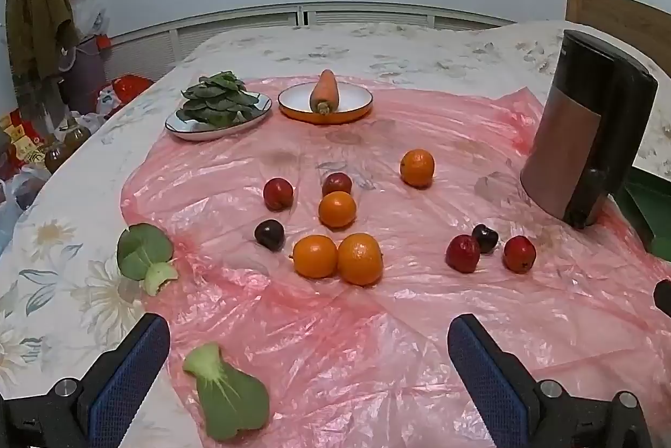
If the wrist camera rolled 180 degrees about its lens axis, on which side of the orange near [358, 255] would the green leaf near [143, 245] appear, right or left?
Right.
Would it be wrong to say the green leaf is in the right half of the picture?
Yes.
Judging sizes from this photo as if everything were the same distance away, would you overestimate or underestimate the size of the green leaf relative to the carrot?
Overestimate.
